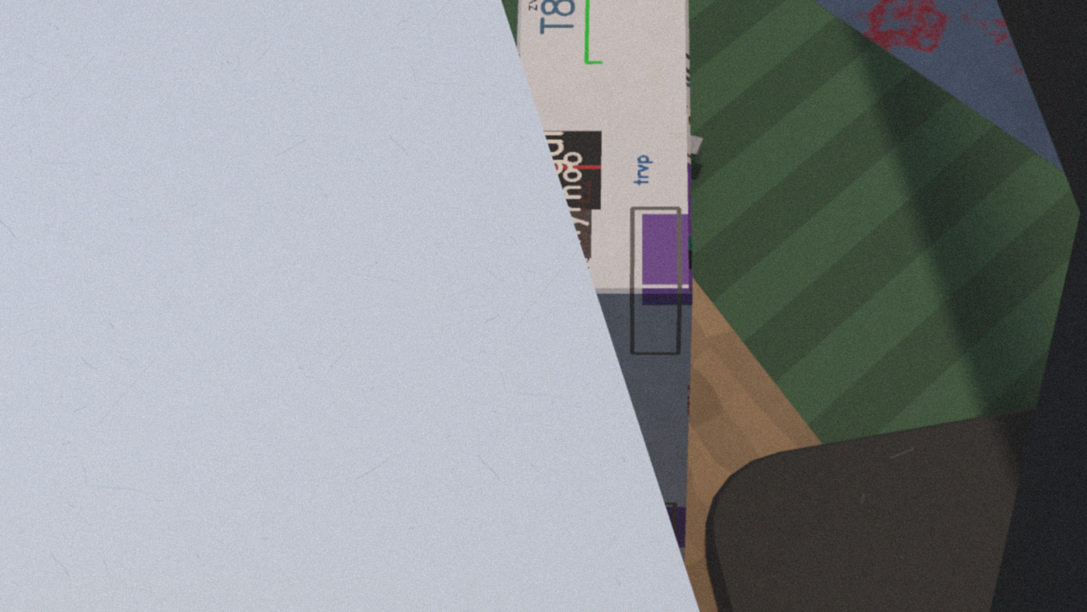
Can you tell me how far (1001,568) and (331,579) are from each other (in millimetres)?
304

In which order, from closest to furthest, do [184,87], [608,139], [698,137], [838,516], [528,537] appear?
[528,537], [184,87], [608,139], [838,516], [698,137]

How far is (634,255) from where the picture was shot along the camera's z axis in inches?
21.35

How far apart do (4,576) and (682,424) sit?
274 mm

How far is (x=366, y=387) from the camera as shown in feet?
1.103

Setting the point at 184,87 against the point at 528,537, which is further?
the point at 184,87

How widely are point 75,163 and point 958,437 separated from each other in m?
0.382

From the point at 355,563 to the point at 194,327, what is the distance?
43 millimetres

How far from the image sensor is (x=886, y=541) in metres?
0.675

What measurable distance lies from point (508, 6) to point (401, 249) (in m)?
0.462

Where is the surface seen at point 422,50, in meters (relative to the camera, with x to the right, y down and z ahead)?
(-0.017, -0.037, 0.370)

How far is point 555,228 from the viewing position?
0.351m

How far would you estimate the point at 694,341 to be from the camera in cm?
72.7

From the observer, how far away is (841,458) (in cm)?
69.1

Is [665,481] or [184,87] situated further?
[665,481]

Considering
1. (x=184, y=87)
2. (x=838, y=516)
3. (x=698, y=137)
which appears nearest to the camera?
(x=184, y=87)

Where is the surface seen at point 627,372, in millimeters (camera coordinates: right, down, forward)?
(18, 14, 561)

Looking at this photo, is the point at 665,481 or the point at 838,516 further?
the point at 838,516

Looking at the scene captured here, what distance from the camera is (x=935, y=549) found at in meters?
0.674

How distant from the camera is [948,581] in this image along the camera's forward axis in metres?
0.668

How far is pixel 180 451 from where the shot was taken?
331 mm

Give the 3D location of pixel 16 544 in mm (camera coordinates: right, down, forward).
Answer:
(-66, 30, 324)

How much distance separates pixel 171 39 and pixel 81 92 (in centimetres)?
1.5
